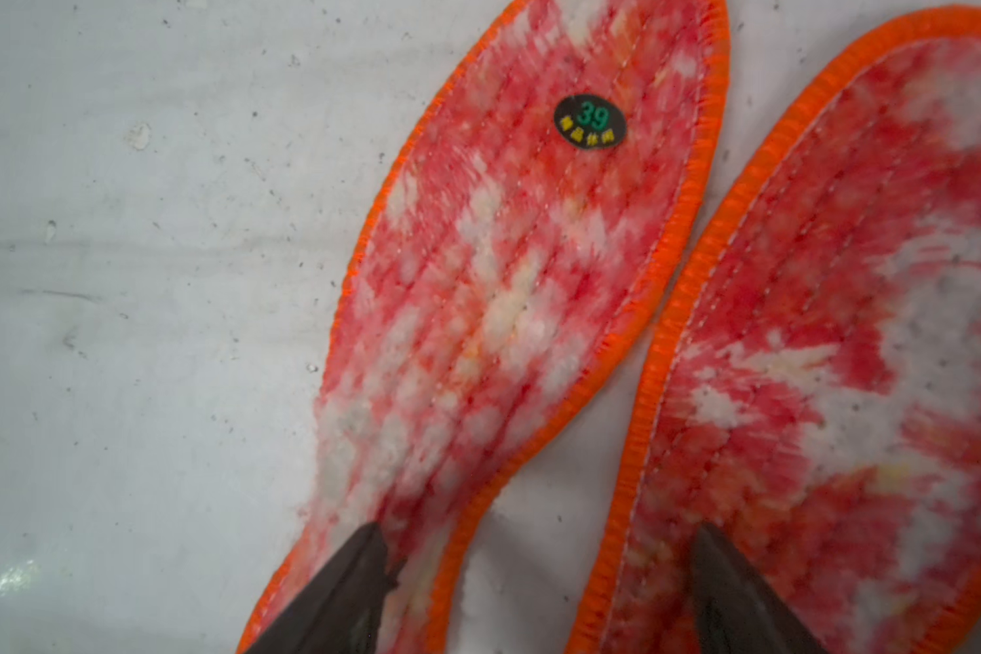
<question>In this image, is the small dark size sticker at (590, 118) narrower than 3.2 centimeters?
A) Yes
B) No</question>
<answer>A)</answer>
